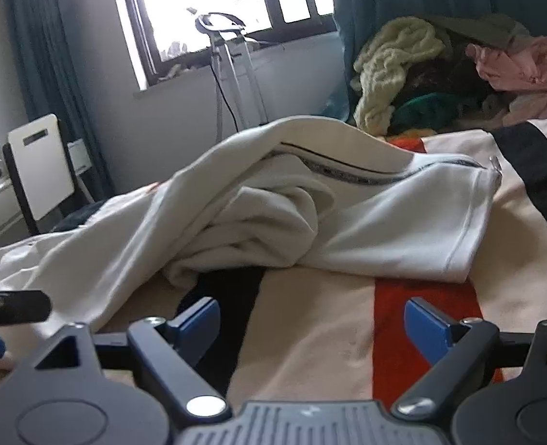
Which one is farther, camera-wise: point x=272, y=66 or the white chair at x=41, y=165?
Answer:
point x=272, y=66
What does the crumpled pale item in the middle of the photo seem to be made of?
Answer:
Fabric
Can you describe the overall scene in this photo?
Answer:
A rumpled pale cloth lies on a bed-like surface covered in beige, black and red striped fabric, with a gripper's dark jaws and blue pads in the foreground. Behind it are a grey wall with a window and blue curtains, a pile of cloths on the right, and a white chair on the left.
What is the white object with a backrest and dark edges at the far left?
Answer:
A chair
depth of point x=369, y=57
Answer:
1.27 m
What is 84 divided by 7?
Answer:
12
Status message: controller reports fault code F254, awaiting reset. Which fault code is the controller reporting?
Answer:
F254
